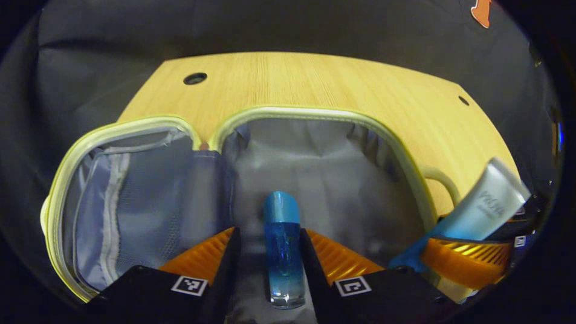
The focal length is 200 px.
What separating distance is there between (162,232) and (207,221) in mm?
69

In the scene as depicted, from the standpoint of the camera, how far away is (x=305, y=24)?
1.134ft

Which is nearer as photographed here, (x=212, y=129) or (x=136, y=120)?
(x=136, y=120)

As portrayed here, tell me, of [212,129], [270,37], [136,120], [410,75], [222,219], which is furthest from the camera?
[410,75]

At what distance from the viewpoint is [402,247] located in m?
0.177

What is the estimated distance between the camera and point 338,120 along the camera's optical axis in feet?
0.785

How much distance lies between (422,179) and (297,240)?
154mm

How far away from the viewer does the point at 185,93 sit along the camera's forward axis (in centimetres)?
34.9

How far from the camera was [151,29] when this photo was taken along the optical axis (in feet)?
0.876

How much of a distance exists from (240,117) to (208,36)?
34.6 centimetres

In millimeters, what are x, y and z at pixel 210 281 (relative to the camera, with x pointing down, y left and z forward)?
(66, 35, 70)

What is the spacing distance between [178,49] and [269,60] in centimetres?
25.5

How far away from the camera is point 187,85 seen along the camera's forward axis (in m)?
0.367

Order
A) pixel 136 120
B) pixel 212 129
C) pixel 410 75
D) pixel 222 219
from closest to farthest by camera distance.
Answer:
pixel 222 219
pixel 136 120
pixel 212 129
pixel 410 75

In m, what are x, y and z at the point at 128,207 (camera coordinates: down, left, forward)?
(0.069, 0.191, 0.170)

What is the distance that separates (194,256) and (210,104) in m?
0.323

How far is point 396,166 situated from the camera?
0.218 meters

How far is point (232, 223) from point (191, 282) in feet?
0.432

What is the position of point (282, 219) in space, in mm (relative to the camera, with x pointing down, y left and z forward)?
(57, 4, 160)

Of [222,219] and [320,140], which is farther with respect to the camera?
[320,140]

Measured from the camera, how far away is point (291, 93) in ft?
1.213

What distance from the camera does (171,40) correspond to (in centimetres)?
32.9

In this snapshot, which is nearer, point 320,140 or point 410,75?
point 320,140
